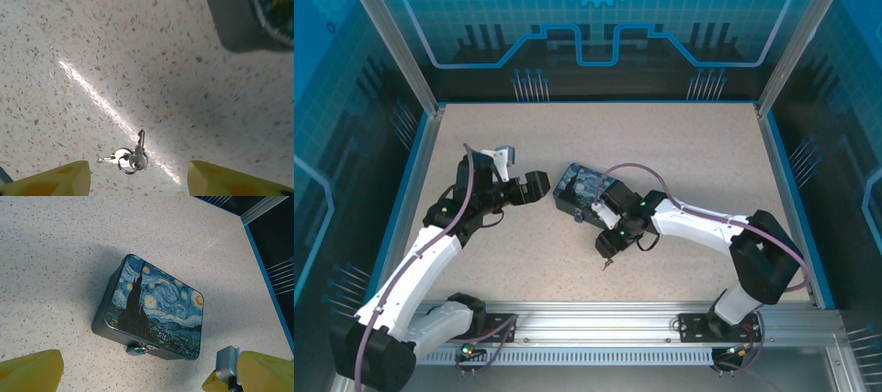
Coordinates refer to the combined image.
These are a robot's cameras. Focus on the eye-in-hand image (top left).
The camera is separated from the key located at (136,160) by 6 inches.
